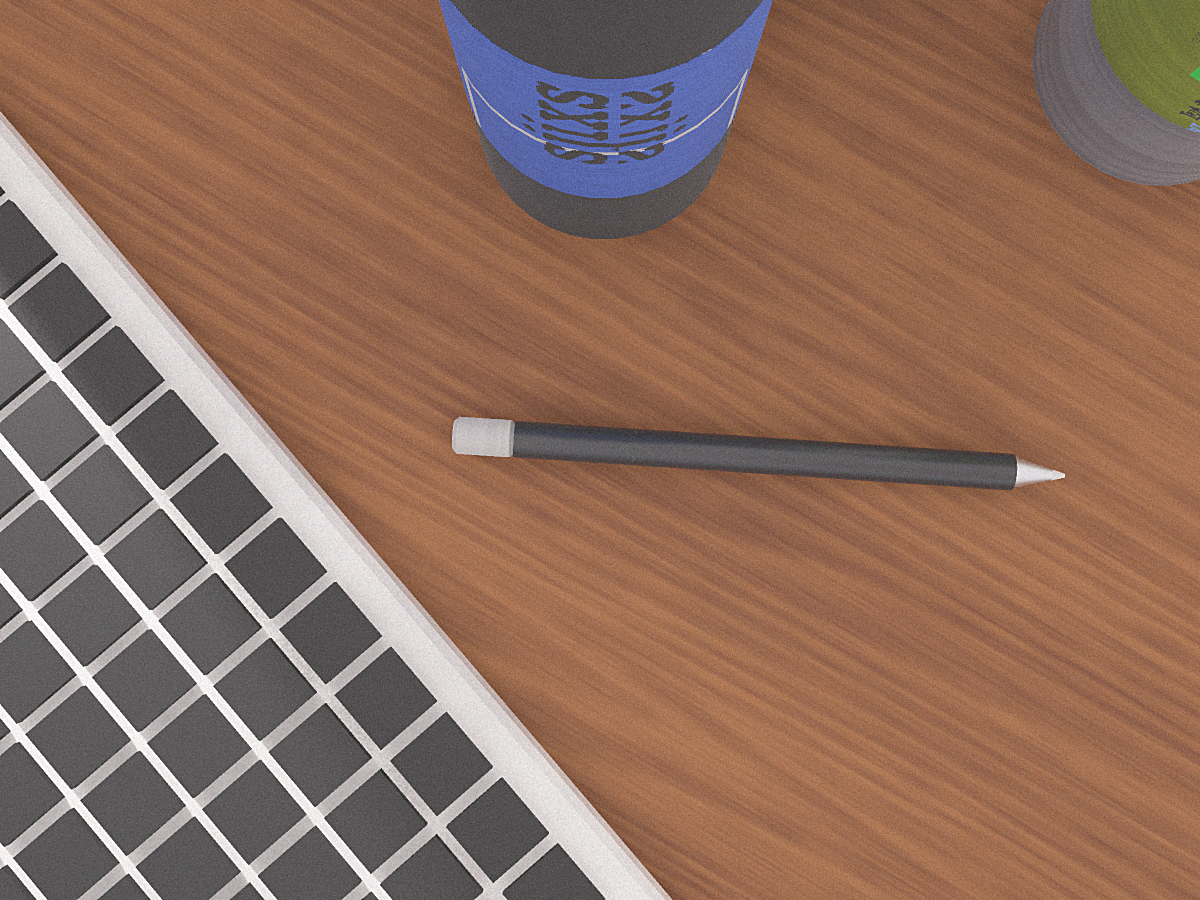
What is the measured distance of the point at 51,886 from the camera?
0.31 meters

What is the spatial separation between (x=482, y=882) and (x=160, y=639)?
9.0cm

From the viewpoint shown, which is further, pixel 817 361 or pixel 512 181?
pixel 817 361

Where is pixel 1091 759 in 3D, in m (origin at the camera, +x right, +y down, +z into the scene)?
(0.114, 0.072, 0.326)

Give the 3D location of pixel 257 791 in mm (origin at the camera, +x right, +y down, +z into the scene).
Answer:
(-75, 75, 308)

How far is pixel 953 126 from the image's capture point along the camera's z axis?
336 millimetres

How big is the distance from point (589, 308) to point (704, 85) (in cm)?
10.2

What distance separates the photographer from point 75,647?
31.0cm

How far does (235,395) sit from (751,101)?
0.459 ft

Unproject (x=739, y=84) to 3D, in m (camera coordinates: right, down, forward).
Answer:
(0.026, -0.069, 0.263)

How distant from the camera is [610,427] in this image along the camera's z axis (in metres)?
0.33

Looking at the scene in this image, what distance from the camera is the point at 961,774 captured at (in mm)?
325

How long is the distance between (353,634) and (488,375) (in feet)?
0.22

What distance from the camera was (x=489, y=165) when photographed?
332mm

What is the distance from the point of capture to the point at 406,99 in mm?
336

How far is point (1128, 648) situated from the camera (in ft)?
1.07

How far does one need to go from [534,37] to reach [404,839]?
18.1cm

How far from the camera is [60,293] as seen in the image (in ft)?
1.03

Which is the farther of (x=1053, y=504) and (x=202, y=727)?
(x=1053, y=504)

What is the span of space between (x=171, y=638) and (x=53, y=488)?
0.139 ft

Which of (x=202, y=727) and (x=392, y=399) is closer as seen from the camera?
(x=202, y=727)
